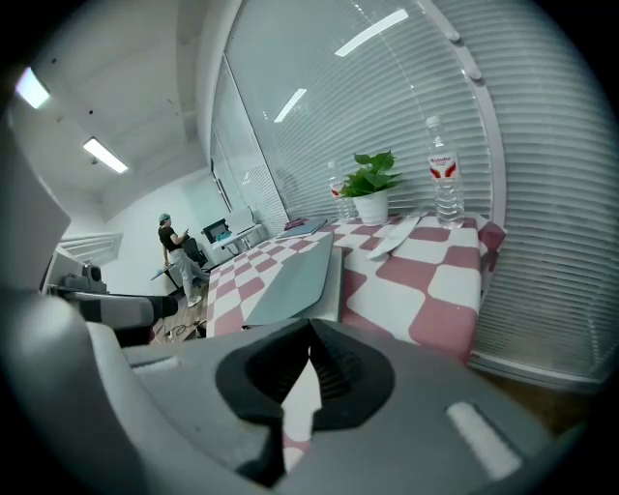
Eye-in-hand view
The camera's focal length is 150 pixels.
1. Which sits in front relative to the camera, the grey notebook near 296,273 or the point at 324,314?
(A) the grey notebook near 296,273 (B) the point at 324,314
B
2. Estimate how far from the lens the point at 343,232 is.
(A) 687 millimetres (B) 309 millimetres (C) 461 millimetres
C
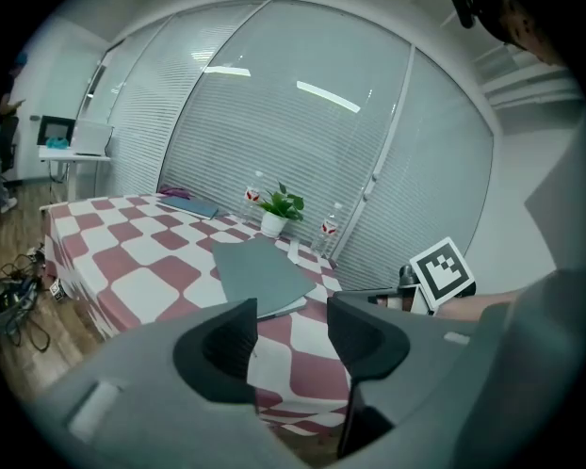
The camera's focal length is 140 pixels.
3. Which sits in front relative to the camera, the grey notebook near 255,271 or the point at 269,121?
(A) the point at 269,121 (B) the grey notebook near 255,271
B
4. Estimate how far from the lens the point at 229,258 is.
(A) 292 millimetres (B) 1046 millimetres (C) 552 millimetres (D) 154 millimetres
A
